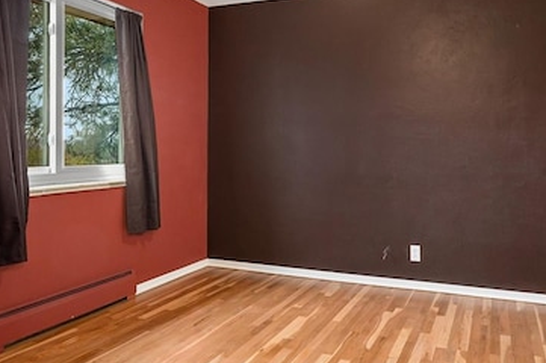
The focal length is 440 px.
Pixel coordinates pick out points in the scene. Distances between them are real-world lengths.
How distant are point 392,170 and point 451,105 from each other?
0.76m

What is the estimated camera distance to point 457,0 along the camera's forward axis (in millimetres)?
3416

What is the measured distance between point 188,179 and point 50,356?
1.97 m

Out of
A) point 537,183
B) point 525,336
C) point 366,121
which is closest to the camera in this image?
point 525,336

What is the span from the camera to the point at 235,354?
2.74 m

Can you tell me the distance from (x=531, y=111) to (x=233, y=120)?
2774mm

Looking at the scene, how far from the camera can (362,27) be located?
381 centimetres

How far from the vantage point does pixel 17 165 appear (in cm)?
288

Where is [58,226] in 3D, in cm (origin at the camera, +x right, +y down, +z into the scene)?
(-143, 28, 326)

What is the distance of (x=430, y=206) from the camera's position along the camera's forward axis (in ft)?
12.0

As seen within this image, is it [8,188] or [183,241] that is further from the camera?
[183,241]

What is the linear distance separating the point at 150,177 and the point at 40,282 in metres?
1.08

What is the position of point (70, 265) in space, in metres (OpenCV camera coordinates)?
(-1.38, 0.57, 3.35)

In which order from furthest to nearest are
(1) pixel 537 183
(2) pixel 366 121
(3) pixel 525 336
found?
1. (2) pixel 366 121
2. (1) pixel 537 183
3. (3) pixel 525 336

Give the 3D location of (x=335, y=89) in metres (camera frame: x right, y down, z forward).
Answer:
(0.59, -0.86, 3.99)

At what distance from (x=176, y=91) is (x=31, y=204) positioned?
1.65 metres

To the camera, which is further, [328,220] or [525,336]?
[328,220]

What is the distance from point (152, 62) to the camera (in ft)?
12.9

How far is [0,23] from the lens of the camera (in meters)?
2.74

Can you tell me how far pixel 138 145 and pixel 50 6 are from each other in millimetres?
1157

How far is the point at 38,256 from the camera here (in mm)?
3140

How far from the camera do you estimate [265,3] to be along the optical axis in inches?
167

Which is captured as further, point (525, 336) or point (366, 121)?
point (366, 121)
